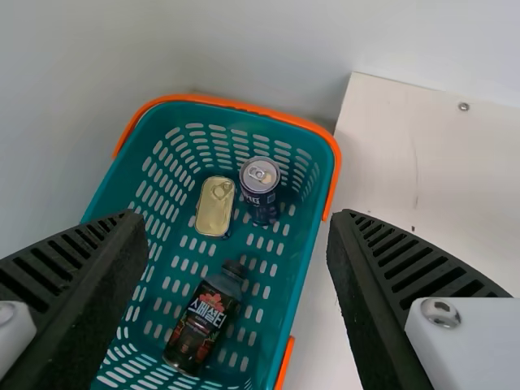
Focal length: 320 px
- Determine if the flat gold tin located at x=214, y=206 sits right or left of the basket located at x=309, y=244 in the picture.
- left
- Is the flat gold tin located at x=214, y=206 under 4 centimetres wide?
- no
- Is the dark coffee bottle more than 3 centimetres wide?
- yes
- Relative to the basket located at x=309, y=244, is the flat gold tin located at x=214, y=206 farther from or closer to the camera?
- farther
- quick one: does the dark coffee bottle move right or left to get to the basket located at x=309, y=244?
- right
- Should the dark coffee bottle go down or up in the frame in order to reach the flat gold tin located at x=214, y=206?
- up
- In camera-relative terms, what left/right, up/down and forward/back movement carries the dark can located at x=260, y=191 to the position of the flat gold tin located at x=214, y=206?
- 7.4 centimetres left; 2.6 centimetres down; 10.3 centimetres forward
